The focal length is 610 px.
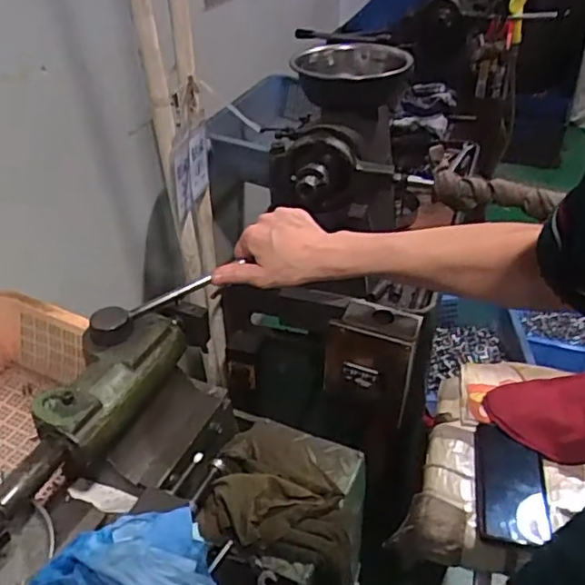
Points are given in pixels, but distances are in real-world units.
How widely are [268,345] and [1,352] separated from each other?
42.1cm

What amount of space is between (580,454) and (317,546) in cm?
33.6

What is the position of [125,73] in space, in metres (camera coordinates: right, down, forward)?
(-0.296, -0.390, 1.084)

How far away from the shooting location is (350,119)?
2.963ft

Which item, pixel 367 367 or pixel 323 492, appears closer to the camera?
pixel 323 492

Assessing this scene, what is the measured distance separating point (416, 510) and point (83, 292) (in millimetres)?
949

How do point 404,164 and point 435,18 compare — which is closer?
point 404,164

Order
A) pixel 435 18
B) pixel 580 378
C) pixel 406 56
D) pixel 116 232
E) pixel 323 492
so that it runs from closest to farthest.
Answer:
pixel 323 492, pixel 580 378, pixel 406 56, pixel 116 232, pixel 435 18

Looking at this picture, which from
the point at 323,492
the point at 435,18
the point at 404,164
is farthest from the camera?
the point at 435,18

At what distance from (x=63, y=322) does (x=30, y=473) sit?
1.097ft

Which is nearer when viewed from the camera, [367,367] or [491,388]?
[491,388]

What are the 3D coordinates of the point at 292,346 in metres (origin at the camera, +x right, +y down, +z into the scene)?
(-0.001, 0.094, 1.058)

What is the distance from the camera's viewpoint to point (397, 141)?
108.0 cm

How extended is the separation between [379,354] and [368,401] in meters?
0.091

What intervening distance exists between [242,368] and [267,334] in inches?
2.92

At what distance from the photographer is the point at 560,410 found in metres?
0.743

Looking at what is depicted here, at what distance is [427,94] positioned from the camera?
3.457 feet

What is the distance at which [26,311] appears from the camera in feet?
2.549

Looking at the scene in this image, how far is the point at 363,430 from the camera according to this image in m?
1.111

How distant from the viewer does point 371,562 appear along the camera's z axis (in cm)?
119.3

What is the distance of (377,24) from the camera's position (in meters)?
1.873

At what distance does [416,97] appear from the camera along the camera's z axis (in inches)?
41.66

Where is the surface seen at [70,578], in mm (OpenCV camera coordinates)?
(-144, 185, 394)
